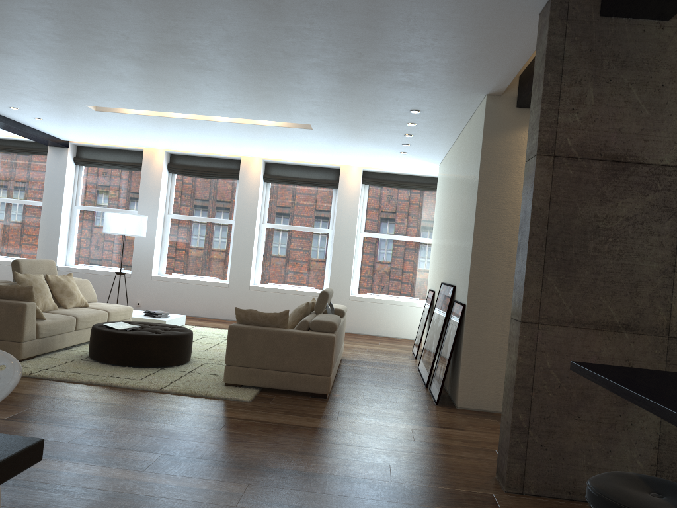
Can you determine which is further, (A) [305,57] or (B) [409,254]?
(B) [409,254]

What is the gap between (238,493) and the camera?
3.12 metres

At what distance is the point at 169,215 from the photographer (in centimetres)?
1118

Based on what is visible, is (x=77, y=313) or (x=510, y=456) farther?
(x=77, y=313)

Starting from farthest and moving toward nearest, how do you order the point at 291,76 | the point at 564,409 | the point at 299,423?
the point at 291,76 > the point at 299,423 > the point at 564,409

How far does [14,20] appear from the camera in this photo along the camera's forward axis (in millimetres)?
4856

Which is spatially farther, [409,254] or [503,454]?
[409,254]

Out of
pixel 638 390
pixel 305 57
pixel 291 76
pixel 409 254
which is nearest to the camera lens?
pixel 638 390

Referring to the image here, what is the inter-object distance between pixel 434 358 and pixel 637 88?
3.65m

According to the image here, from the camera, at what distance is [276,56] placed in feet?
16.7

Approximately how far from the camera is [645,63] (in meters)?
3.50

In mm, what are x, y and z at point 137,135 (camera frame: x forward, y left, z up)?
(9532, 3262, 1929)

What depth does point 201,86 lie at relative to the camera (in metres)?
6.27

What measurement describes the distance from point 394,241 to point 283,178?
2.37 m

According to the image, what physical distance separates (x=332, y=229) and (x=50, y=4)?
7049mm

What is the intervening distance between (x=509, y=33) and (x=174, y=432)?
363cm

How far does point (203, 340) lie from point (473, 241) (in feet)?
13.5

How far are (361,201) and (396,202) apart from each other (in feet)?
2.15

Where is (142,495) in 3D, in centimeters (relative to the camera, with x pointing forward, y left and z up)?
(297, 99, -122)

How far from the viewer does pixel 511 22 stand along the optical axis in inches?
156

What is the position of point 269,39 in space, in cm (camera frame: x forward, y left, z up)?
(471, 56, 172)

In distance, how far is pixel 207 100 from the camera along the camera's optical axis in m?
6.87

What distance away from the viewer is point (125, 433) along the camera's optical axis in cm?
390
